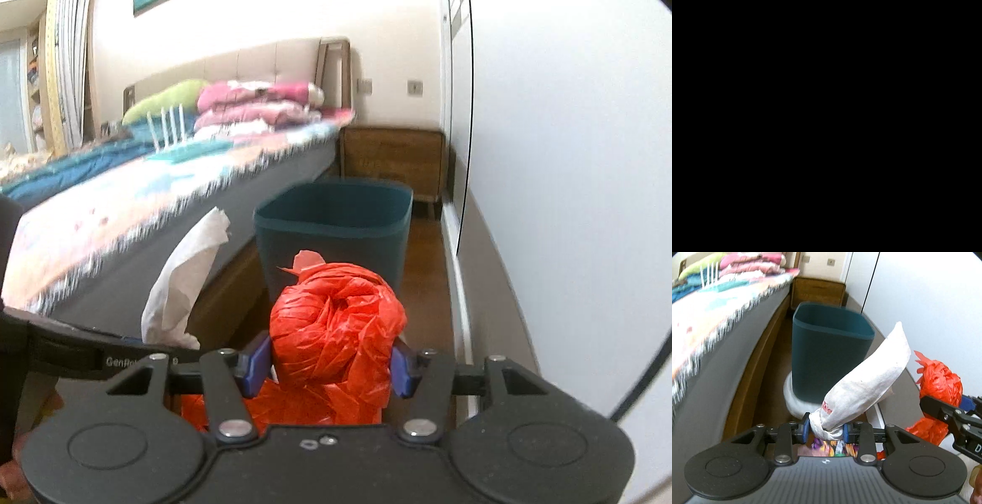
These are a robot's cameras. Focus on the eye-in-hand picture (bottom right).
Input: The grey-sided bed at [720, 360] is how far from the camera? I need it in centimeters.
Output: around 24.0 cm
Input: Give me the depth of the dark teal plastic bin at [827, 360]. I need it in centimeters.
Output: around 38.0 cm
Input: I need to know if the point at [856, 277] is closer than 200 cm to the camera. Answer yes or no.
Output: yes
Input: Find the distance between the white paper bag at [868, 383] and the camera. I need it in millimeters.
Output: around 98 mm
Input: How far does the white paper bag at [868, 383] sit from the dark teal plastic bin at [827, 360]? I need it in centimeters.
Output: around 28.8 cm
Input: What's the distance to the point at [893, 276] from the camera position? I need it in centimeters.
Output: around 48.6 cm
